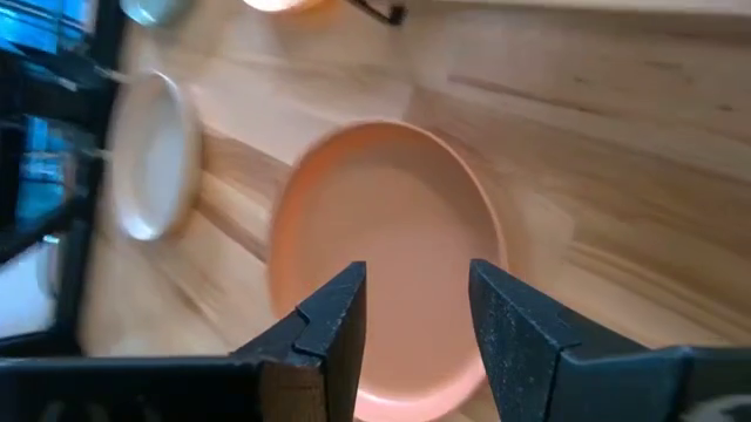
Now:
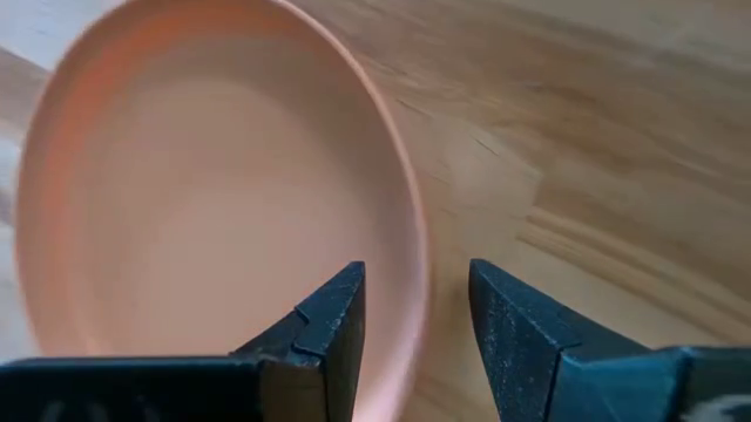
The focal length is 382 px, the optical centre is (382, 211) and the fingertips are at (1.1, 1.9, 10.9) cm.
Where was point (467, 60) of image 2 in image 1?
[528, 155]
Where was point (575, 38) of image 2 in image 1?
[592, 143]
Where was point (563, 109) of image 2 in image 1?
[585, 183]
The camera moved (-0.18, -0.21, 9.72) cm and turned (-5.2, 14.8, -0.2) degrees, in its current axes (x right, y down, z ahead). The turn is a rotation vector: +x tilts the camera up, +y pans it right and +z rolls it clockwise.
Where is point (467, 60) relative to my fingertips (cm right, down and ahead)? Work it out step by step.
Match in image 1: (528, 155)
Lens distortion: small
With the camera's turn undone = (528, 155) rotated by (5.2, -14.8, 0.2) degrees = (425, 124)
Shift in y = 124 − 60 = 64 px
Pixels from centre = 124 − 211 = -87 px
Depth = (focal length × move down − pixels from centre × move ahead) ÷ shift = (382 × (-0.21) − (-87) × 9.72) ÷ 64 = (-80.22 − (-845.64)) ÷ 64 = 765.42 ÷ 64 = 12.0 cm
Right of the camera = (x − centre x) × depth ÷ focal length = (467 − 382) × 12.0 ÷ 382 = 2.7 cm
Down from the camera = (y − centre y) × depth ÷ focal length = (60 − 211) × 12.0 ÷ 382 = -4.7 cm
From the fingertips = (right, down, depth) − fingertips = (2.7, -4.7, 12.0) − (1.1, 1.9, 10.9) = (1.6, -6.6, 1.1) cm
Would closing now pinch that exact spot? no
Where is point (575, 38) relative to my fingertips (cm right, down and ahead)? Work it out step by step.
Match in image 1: (592, 143)
Lens distortion: small
With the camera's turn undone = (592, 143) rotated by (5.2, -14.8, 0.2) degrees = (480, 115)
Shift in x = 480 − 575 = -95 px
Pixels from centre = 480 − 382 = 98 px
Depth = (focal length × move right − pixels from centre × move ahead) ÷ shift = (382 × (-0.18) − 98 × 9.72) ÷ (-95) = (-68.76 − 952.56) ÷ (-95) = -1021.32 ÷ (-95) = 10.8 cm
Right of the camera = (x − centre x) × depth ÷ focal length = (575 − 382) × 10.8 ÷ 382 = 5.5 cm
Down from the camera = (y − centre y) × depth ÷ focal length = (38 − 211) × 10.8 ÷ 382 = -4.9 cm
From the fingertips = (right, down, depth) − fingertips = (5.5, -4.9, 10.8) − (1.1, 1.9, 10.9) = (4.4, -6.8, -0.1) cm
Would closing now pinch that exact spot? no
